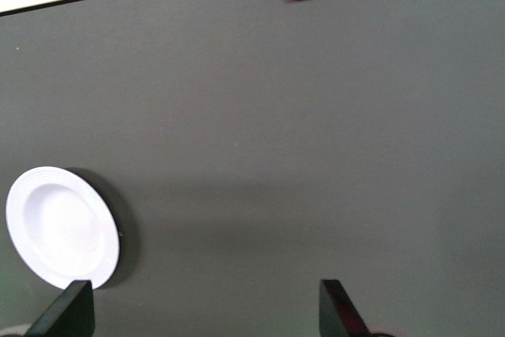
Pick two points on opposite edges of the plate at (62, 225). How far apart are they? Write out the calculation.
Physical size ≈ 22.3 cm
Edge pixels: (15, 181), (110, 277)
Apparent size = √((110 − 15)² + (277 − 181)²) = 135 px
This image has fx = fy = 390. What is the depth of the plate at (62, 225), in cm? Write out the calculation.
Distance = focal length × physical size ÷ apparent size = 390 × 22.3 ÷ 135 = 64.4 cm
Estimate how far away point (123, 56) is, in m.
0.551
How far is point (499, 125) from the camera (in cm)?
42.8
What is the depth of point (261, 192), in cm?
53.8
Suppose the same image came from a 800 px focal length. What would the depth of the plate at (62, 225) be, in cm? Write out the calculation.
Distance = focal length × physical size ÷ apparent size = 800 × 22.3 ÷ 135 = 132.1 cm
